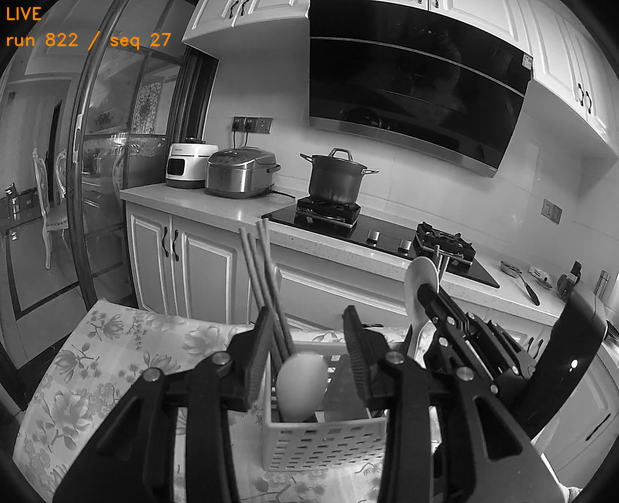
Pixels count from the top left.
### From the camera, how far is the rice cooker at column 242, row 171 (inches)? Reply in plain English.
Looks like 34.7in.

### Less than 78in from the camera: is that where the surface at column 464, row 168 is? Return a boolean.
True

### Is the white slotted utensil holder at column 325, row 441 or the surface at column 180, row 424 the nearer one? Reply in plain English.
the white slotted utensil holder at column 325, row 441

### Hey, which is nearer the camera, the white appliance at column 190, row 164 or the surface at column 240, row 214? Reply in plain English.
The surface at column 240, row 214 sits closer.

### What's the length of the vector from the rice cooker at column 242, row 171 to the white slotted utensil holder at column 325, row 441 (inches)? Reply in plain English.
About 36.2in apart.

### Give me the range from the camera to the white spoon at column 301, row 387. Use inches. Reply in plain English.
It's about 5.1in away.

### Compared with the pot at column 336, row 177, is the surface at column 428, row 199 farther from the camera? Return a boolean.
True

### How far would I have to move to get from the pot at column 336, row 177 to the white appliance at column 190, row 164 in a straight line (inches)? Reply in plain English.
Just about 26.9in.

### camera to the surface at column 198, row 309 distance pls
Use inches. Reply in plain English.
Somewhere near 35.9in.

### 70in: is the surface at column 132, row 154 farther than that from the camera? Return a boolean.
False

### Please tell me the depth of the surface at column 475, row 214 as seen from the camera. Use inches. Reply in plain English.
Somewhere near 38.2in.

